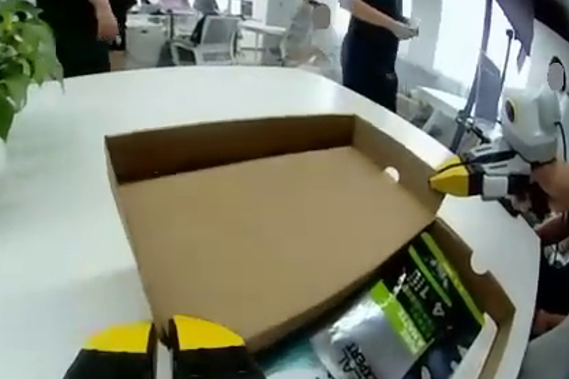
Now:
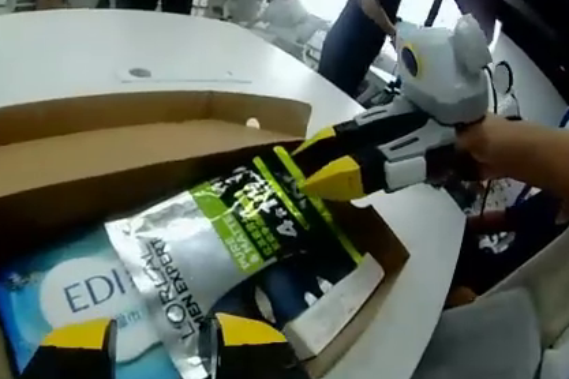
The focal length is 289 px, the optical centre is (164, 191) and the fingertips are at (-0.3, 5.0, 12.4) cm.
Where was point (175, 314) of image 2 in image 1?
out of view
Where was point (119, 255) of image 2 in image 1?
[322, 361]
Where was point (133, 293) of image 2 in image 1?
out of view
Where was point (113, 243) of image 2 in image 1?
[316, 351]
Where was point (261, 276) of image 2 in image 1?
[425, 355]
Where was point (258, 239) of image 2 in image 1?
[421, 325]
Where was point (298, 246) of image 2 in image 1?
[446, 323]
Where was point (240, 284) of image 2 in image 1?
[412, 366]
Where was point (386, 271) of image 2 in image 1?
[499, 326]
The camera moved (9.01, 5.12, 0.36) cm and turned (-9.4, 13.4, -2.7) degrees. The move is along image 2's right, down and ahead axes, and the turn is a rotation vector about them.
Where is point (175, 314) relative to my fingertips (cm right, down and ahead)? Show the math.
Same point in image 1: out of view, so can't triangulate
Depth ≈ 16.0 cm
Right of the camera ≈ 0.7 cm
Down from the camera ≈ 7.3 cm
Offset = (right, down, depth) - fingertips = (0.7, 7.3, 16.0) - (-0.3, 5.0, 12.4) = (1.0, 2.3, 3.6) cm
Between the fingers? no
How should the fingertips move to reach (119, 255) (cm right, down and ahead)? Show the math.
Same point in image 1: (322, 361)
Lens distortion: too large to triangulate
Depth ≈ 17.9 cm
Right of the camera = (x - centre x) × depth / focal length = (119 - 164) × 17.9 / 289 = -2.8 cm
Down from the camera = (y - centre y) × depth / focal length = (255 - 191) × 17.9 / 289 = 4.0 cm
Offset = (right, down, depth) - fingertips = (-2.8, 4.0, 17.9) - (-0.3, 5.0, 12.4) = (-2.5, -1.0, 5.5) cm
Between the fingers? no
